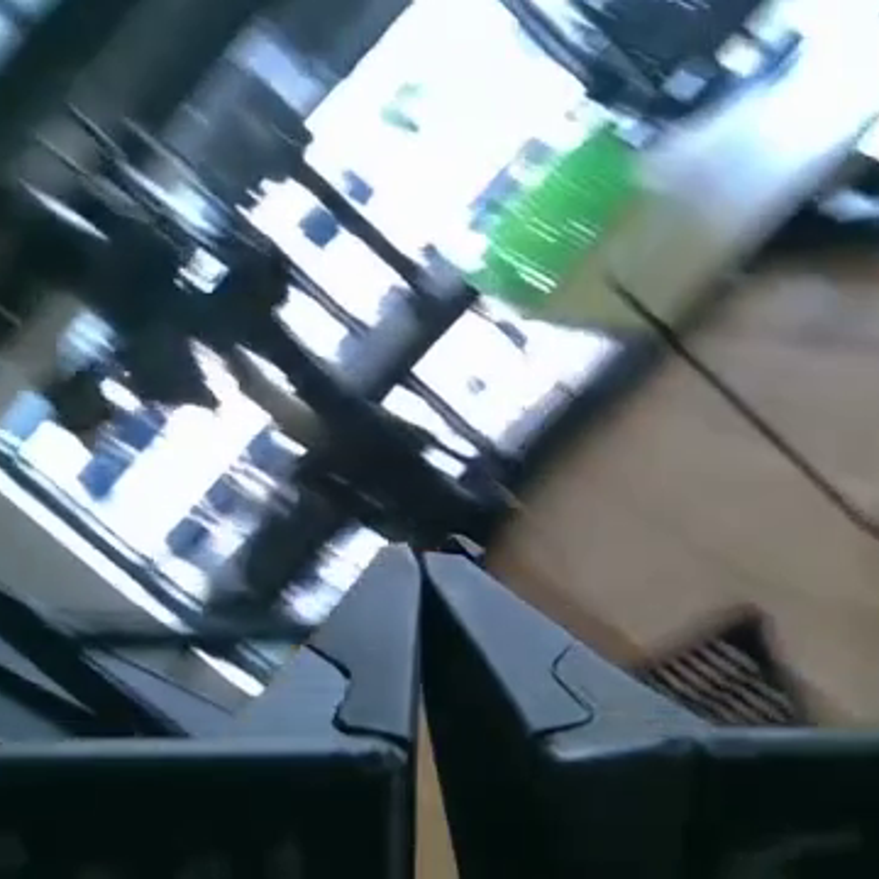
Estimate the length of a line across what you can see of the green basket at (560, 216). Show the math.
Physical size ≈ 14.8 cm
Edge pixels: (491, 293), (622, 142)
Size in pixels = √((622 − 491)² + (293 − 142)²) = 200 px
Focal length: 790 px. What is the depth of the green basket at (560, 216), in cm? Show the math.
Depth = focal length × physical size ÷ size in pixels = 790 × 14.8 ÷ 200 = 58.5 cm
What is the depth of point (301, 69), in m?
2.721
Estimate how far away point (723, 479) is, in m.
0.509
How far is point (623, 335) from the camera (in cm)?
41.6
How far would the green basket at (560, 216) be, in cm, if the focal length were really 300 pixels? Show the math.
Depth = focal length × physical size ÷ size in pixels = 300 × 14.8 ÷ 200 = 22.2 cm
